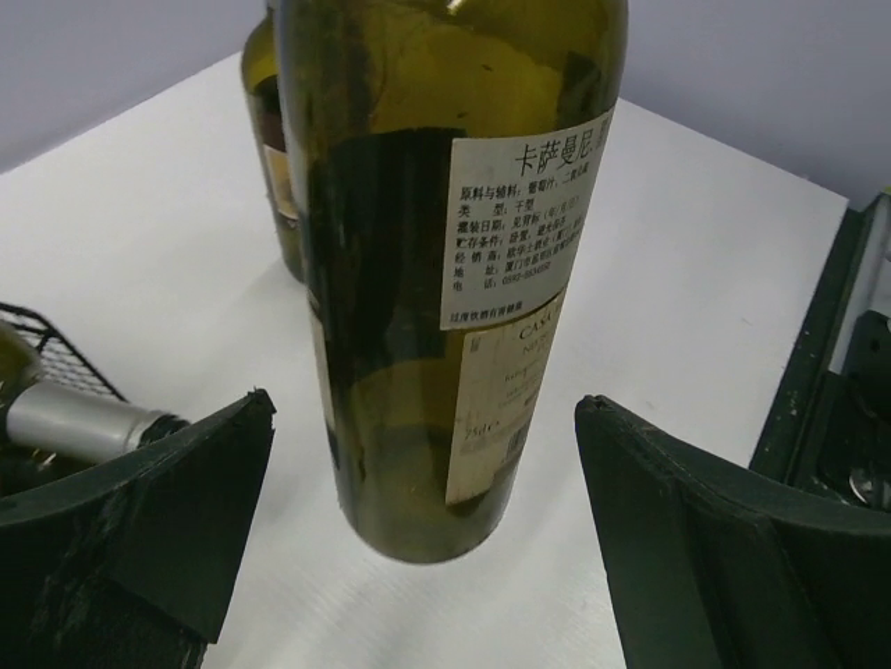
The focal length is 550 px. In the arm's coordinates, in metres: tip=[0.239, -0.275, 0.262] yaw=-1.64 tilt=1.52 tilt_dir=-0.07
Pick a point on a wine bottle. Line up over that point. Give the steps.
Wine bottle: pixel (258, 56)
Going straight down, the gripper lands at: (425, 410)
Error right in the picture ≈ -0.105 m
Error up in the picture ≈ 0.251 m
Picture right, in the arm's axes = (cos(yaw), sin(yaw)) = (cos(-1.64), sin(-1.64)) = (-0.069, -0.998)
Picture up, in the arm's axes = (-sin(yaw), cos(yaw)) = (0.998, -0.069)
Move = error right × picture right + error up × picture up = -0.105 × (-0.069, -0.998) + 0.251 × (0.998, -0.069) = (0.258, 0.087) m
New position = tip + move = (0.239, -0.275) + (0.258, 0.087) = (0.497, -0.188) m
Length of the move = √(0.258² + 0.087²) = 0.272 m
Lined up before the move (within 0.02 m)? 0.272 ≥ 0.02, so no
